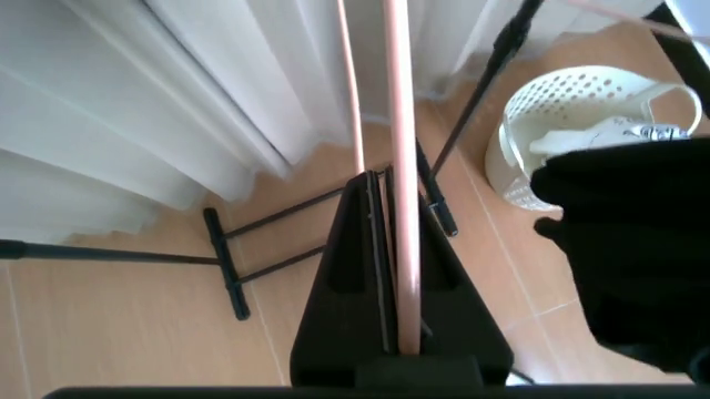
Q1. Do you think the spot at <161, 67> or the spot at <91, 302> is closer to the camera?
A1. the spot at <161, 67>

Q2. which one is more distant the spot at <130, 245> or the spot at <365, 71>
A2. the spot at <130, 245>

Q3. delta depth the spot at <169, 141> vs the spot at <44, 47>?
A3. 32 cm

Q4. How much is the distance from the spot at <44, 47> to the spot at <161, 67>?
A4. 16 cm

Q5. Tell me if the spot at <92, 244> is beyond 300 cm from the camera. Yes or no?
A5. no

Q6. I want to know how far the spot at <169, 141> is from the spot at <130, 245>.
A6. 68 cm

